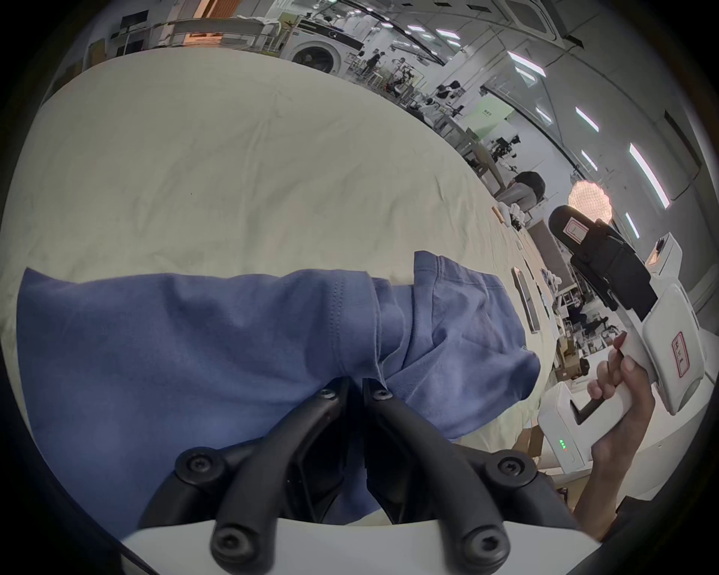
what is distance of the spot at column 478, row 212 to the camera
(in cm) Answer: About 46.0 cm from the camera.
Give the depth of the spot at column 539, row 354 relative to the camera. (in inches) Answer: Around 13.5 in.
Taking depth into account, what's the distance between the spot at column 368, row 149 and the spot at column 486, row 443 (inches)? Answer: I'd say 16.3 in.
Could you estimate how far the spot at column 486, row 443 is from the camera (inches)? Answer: Maybe 6.5 in.
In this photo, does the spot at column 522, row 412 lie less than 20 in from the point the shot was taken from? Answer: yes
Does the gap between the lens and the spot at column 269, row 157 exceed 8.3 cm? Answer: yes
